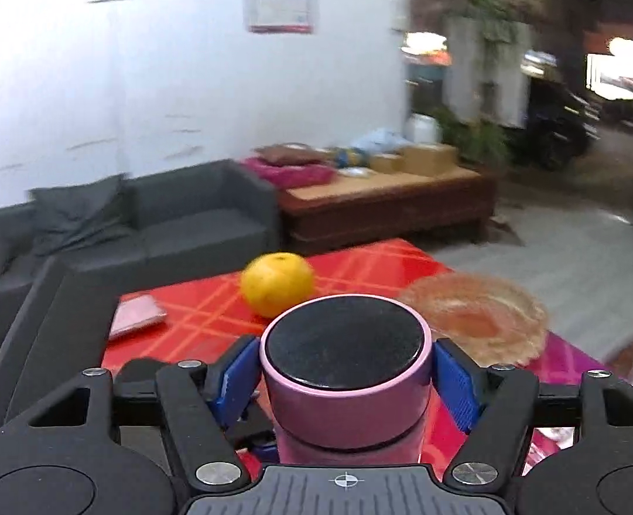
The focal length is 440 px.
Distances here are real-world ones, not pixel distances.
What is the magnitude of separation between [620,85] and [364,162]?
2177mm

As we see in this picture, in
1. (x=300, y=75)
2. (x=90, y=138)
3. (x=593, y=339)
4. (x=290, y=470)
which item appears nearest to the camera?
(x=290, y=470)

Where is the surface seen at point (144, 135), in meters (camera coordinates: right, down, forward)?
(-0.937, -0.646, 2.180)

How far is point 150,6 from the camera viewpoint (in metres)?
1.93

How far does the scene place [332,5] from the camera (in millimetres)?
2355

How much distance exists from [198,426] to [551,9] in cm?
379.2

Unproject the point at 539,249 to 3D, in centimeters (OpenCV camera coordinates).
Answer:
(137.7, -3.9, 246.6)

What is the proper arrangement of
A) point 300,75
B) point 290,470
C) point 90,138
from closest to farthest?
1. point 290,470
2. point 90,138
3. point 300,75

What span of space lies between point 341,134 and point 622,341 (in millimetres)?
2023

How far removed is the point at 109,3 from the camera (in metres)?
1.82

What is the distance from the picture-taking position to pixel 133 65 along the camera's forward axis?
6.606 ft

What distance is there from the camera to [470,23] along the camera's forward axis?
2.46 metres

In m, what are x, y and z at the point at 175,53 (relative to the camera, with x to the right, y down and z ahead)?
(-0.778, -1.084, 2.090)

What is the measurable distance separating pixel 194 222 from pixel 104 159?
0.62 m

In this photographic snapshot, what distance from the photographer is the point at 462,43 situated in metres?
2.57

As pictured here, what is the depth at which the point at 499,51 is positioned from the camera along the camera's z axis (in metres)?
2.55

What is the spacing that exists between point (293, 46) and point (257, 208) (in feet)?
3.42

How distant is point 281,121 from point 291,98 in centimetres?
15.3

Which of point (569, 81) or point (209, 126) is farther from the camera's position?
point (569, 81)

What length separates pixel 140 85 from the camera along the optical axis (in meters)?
2.07

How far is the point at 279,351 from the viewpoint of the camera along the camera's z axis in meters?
0.13

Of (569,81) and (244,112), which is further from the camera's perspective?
(569,81)

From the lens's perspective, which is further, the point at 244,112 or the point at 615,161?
the point at 615,161
